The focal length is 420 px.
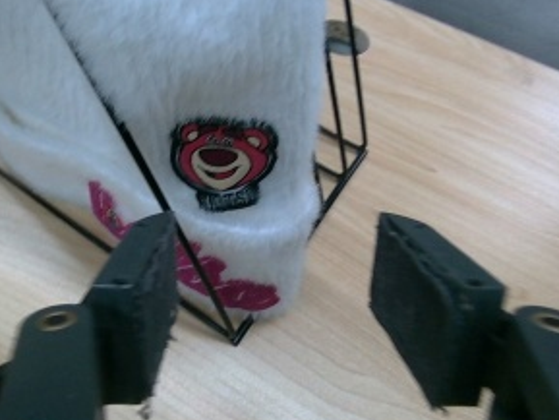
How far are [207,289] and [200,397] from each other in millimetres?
54

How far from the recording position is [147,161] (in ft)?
0.466

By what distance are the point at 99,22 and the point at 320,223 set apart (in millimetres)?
177

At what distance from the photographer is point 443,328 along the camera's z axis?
0.074 meters

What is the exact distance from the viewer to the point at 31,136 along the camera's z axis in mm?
178

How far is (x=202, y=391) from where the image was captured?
19.1cm

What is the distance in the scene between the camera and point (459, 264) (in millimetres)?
79

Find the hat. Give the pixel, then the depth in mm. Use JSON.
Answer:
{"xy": [200, 72], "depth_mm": 117}

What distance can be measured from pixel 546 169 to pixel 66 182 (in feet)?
1.045

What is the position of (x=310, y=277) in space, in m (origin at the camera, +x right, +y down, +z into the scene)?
(0.017, 0.038, 0.235)

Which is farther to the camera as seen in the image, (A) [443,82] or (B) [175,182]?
(A) [443,82]

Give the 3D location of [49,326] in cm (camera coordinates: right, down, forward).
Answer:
(-3.6, 1.8, 6.3)

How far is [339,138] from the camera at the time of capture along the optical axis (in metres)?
0.275

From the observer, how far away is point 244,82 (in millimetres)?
122

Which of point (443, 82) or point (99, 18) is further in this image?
point (443, 82)

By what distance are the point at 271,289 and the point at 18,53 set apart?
5.43 inches

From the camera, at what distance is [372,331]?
0.736 ft

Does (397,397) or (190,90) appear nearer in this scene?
(190,90)
